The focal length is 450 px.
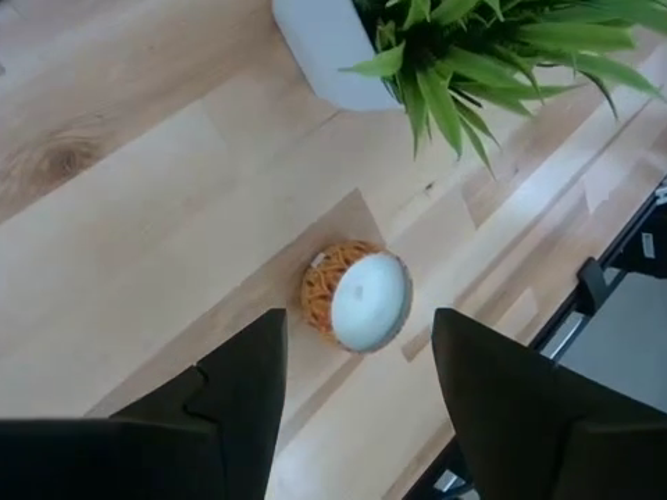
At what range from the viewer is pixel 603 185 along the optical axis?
44.0 cm

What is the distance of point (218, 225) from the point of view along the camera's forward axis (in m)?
0.228

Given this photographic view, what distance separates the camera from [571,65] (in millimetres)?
142

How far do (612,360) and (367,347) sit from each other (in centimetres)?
290.0

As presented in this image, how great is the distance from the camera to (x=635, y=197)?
0.484m

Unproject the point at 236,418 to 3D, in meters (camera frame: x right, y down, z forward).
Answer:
(-0.014, 0.024, 0.064)

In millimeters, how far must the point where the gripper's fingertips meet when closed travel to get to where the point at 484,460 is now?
39

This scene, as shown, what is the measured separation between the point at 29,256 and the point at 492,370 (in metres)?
0.189

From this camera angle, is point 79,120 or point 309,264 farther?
point 309,264

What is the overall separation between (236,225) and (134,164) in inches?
2.27

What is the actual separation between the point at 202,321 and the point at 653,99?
50.1 centimetres

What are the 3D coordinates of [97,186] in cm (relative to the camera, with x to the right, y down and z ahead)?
(-10.3, -2.8, 19.4)

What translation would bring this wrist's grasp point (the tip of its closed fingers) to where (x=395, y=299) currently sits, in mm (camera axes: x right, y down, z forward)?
(28, 8, 150)

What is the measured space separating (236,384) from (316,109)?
20.5 centimetres

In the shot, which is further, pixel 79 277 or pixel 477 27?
pixel 79 277

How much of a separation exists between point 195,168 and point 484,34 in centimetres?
13.9

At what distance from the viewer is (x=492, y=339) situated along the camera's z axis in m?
0.088

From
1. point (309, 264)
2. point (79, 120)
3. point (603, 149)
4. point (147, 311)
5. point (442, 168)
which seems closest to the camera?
point (79, 120)

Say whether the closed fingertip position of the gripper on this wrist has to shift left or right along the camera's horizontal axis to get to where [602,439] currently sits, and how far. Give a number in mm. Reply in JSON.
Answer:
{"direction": "right", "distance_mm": 24}

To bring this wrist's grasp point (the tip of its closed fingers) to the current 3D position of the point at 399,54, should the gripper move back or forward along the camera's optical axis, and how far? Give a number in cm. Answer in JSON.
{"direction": "forward", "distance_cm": 3.1}

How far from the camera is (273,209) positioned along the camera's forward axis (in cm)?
24.3

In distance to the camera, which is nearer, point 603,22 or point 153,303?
point 603,22

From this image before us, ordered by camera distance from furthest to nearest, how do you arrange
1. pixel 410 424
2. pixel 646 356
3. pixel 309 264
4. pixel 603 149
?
pixel 646 356 > pixel 603 149 > pixel 410 424 > pixel 309 264

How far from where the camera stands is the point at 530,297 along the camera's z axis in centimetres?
40.2

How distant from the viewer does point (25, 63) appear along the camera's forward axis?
0.564 ft

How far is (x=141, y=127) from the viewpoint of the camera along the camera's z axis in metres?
0.199

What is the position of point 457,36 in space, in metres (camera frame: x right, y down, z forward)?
(0.040, -0.068, 0.145)
